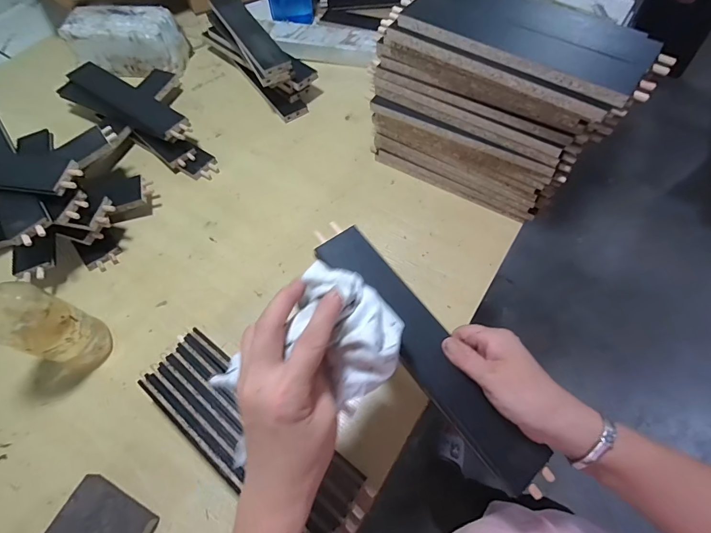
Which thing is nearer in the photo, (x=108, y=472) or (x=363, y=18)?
(x=108, y=472)

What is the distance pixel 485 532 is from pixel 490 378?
18.4cm

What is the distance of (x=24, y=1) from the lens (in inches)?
39.89

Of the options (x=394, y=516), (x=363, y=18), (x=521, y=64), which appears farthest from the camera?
(x=394, y=516)

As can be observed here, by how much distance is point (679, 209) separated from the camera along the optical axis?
60.90 inches

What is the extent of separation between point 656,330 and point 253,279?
1576 mm

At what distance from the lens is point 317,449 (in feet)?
0.854

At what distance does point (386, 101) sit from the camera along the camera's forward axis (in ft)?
1.929

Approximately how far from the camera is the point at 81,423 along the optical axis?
0.507 meters

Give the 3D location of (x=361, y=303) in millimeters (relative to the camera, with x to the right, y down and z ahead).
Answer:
(5, 30, 310)

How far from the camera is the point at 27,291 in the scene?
1.445 feet

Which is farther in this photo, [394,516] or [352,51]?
[394,516]

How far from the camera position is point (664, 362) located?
4.589 feet

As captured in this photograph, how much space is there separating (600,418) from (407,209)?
0.433 m

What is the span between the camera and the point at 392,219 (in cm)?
65.2

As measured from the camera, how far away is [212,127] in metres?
0.773

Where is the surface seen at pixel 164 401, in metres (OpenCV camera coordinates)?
(-0.232, 0.164, 0.465)

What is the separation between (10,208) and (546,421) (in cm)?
70.4

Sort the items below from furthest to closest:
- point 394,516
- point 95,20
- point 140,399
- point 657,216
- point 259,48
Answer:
point 657,216, point 394,516, point 95,20, point 259,48, point 140,399

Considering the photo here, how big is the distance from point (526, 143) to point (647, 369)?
1.347m

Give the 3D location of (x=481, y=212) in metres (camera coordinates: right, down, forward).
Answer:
(0.211, -0.092, 0.644)

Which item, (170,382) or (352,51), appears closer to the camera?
(170,382)

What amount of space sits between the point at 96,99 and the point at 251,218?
0.389 metres
